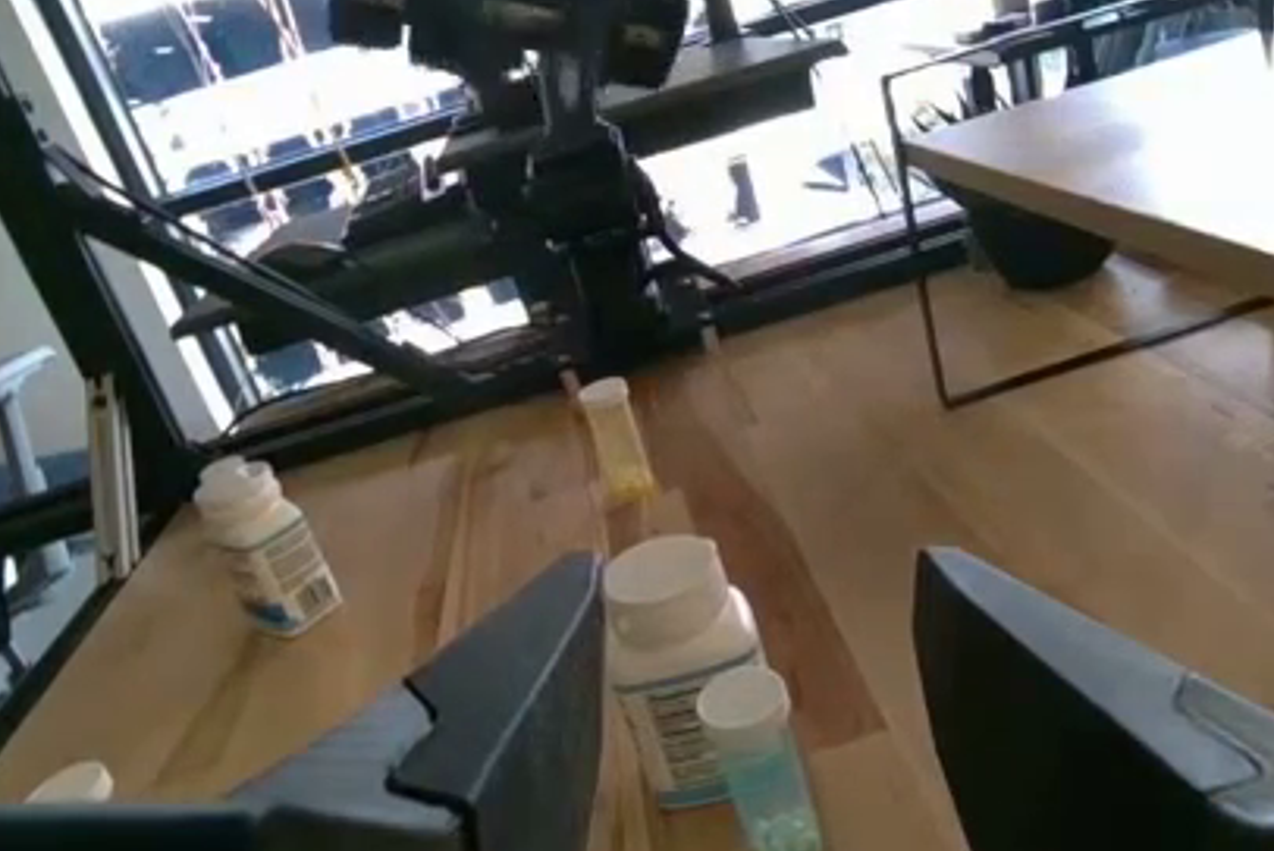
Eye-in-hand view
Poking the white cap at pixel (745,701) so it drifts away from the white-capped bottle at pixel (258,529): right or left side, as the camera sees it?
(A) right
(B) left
B
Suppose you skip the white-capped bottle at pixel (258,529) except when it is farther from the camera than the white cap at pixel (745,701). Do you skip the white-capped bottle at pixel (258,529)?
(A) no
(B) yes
A
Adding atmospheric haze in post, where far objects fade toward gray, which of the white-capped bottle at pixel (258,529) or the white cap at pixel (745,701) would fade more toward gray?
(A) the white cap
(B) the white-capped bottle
B
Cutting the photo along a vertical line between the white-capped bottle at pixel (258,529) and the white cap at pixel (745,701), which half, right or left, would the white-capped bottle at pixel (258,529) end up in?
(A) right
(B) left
B
